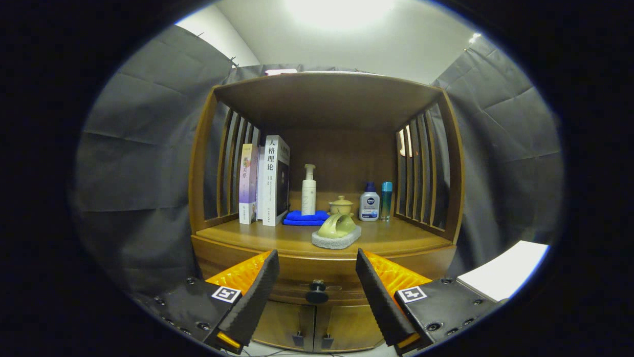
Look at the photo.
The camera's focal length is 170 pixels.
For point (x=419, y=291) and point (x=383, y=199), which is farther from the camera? point (x=383, y=199)
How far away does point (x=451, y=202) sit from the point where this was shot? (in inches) 10.1
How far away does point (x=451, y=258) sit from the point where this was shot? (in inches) 8.3
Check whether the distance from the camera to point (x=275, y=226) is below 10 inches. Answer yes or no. No
